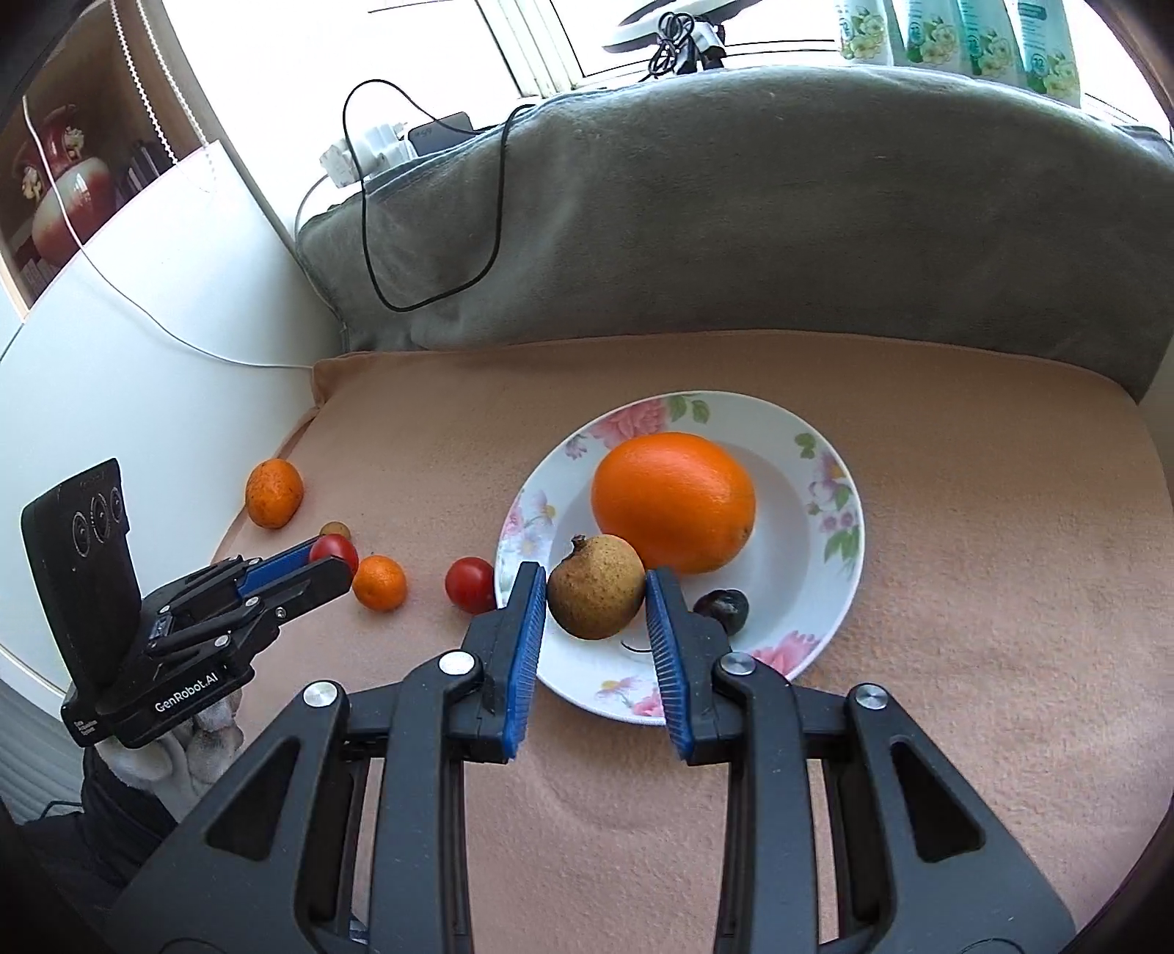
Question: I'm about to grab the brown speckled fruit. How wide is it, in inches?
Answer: Approx. 1.0 in.

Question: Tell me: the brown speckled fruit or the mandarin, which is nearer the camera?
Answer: The brown speckled fruit.

